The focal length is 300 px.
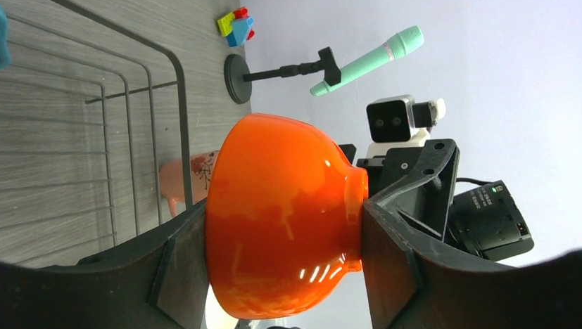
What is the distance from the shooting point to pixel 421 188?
217 mm

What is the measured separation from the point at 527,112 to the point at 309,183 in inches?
28.01

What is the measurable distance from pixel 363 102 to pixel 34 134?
0.616 metres

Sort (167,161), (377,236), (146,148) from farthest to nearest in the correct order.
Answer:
(167,161) > (146,148) > (377,236)

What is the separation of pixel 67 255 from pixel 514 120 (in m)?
0.799

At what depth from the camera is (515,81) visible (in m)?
0.628

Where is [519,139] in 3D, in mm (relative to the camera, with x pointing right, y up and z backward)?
(487, 53, -641)

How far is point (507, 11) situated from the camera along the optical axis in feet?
2.014

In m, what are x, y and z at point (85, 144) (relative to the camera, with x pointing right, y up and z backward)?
(-0.226, 0.022, -0.332)

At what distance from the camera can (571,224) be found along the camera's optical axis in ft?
2.083

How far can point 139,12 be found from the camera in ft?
1.380

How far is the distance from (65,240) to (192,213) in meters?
0.276

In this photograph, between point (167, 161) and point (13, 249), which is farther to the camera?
point (167, 161)

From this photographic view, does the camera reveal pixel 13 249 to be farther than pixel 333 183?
Yes

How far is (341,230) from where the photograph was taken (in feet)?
0.417

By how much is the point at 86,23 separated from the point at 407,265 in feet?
1.364

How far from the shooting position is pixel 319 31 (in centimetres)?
73.0

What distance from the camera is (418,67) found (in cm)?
67.9

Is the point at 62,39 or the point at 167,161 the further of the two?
the point at 167,161

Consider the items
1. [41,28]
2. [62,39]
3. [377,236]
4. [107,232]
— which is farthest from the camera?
[107,232]

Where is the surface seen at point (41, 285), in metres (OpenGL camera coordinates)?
(-0.038, -0.018, -0.045)

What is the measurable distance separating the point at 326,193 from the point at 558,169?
2.428ft

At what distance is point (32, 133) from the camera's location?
0.926 ft
